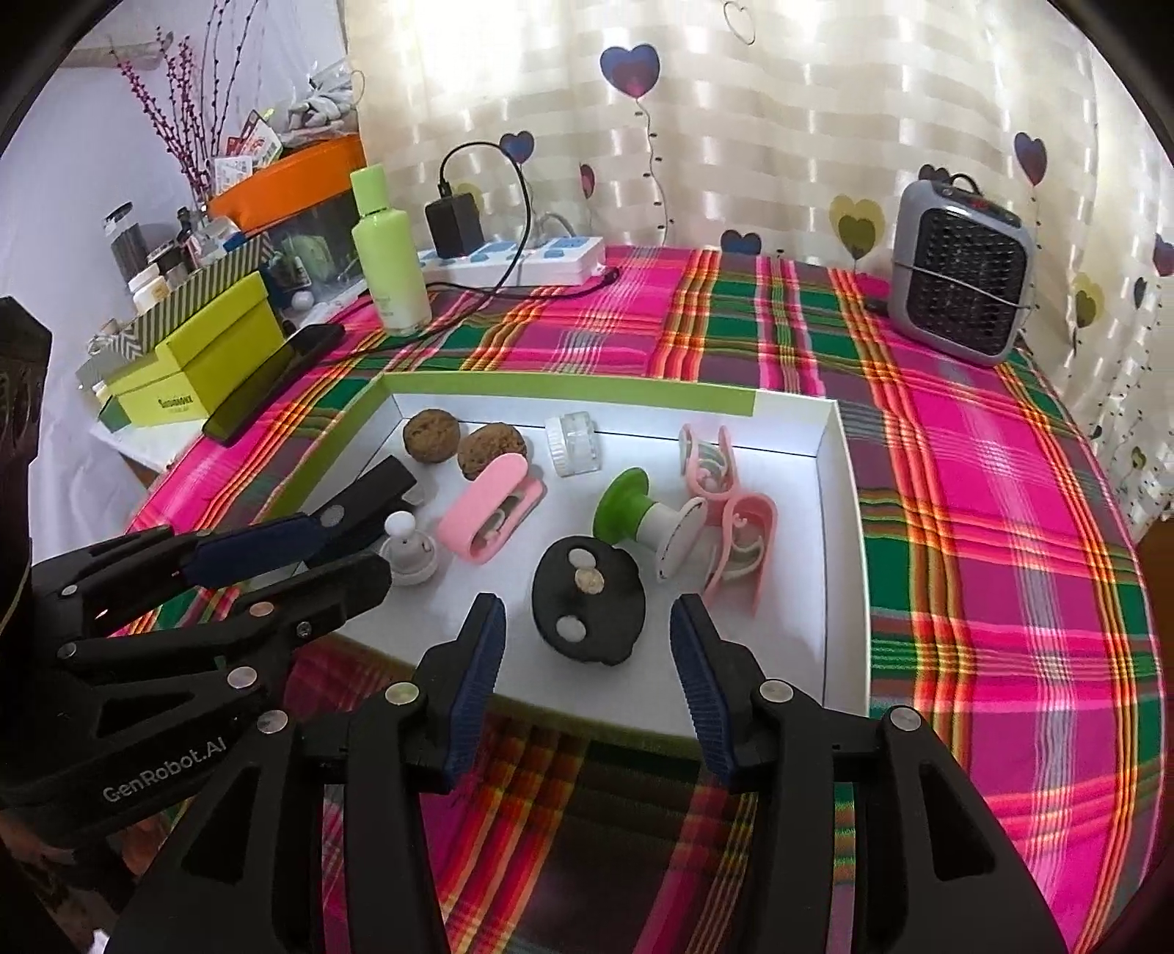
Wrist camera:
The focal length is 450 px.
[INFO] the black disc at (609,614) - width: 3.9 cm.
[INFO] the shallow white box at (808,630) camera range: 14.2 cm.
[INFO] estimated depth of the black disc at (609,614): 14.2 cm.
